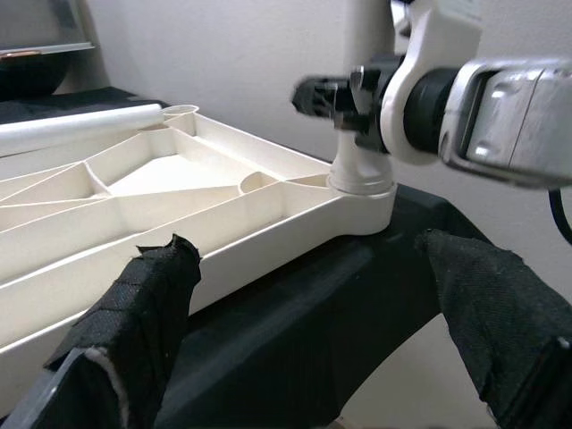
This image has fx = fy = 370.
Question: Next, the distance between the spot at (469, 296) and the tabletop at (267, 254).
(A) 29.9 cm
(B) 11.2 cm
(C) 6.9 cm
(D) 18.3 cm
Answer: (D)

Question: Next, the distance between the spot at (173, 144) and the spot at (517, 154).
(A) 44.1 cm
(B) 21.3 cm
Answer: (A)

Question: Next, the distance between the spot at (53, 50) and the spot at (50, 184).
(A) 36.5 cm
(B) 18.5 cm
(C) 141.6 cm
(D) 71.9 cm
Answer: (D)

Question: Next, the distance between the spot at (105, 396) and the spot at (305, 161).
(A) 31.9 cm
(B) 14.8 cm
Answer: (A)

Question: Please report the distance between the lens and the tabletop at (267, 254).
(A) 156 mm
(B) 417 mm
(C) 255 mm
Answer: (C)

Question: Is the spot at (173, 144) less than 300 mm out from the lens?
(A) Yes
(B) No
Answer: (B)

